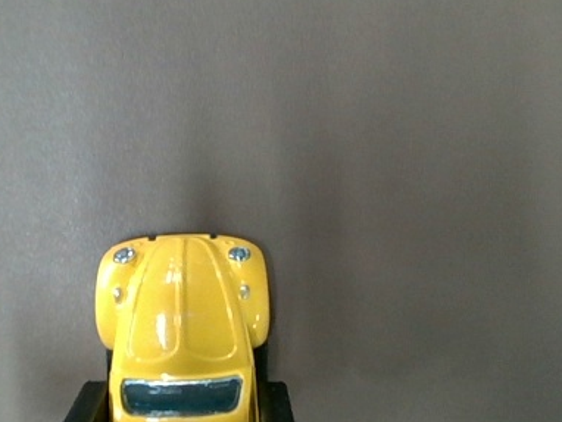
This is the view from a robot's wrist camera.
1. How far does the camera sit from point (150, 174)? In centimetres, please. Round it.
17 centimetres
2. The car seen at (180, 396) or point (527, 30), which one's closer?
the car seen at (180, 396)
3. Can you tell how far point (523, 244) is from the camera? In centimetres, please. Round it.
18 centimetres
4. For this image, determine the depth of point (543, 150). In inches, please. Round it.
7 inches
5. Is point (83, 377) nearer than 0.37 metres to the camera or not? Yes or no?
yes
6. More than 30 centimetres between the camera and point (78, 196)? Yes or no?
no
